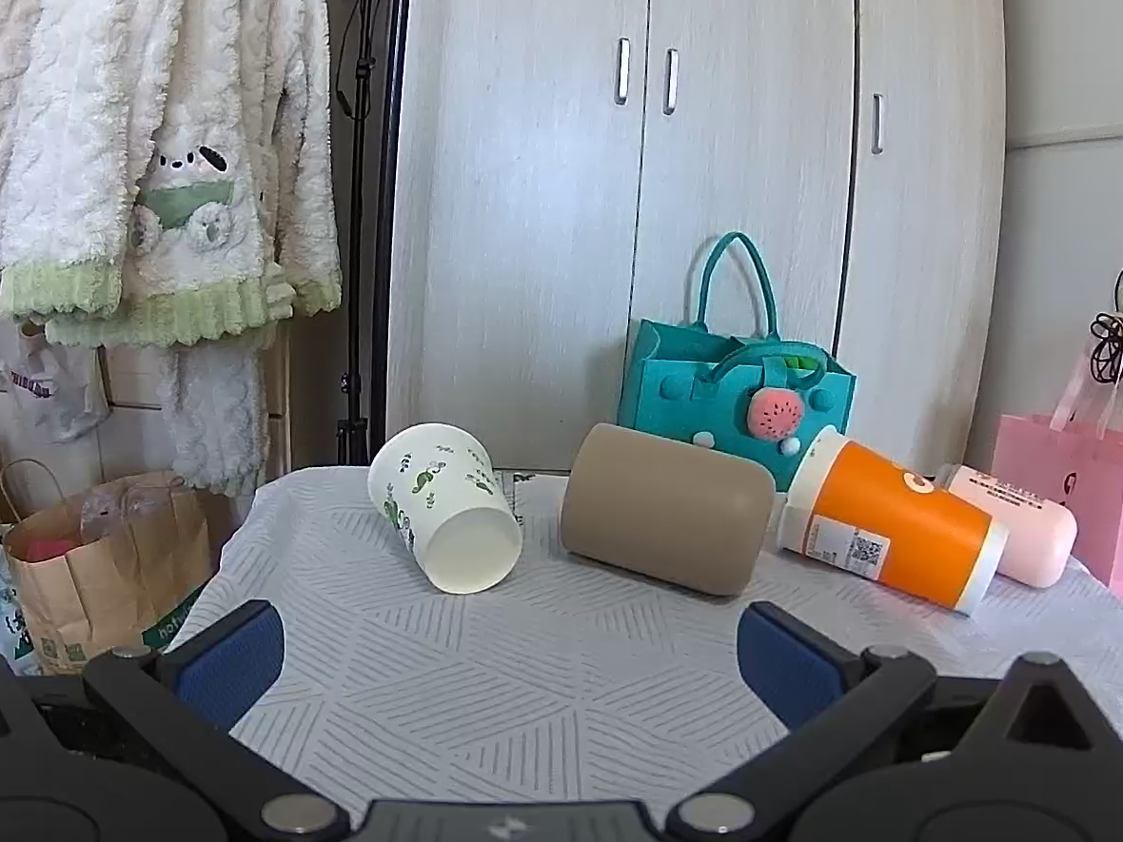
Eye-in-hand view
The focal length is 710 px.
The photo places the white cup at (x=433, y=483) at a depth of 356 mm.
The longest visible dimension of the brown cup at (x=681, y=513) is 105 mm.
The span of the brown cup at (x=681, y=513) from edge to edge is 73 mm.
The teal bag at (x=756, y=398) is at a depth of 823 mm.
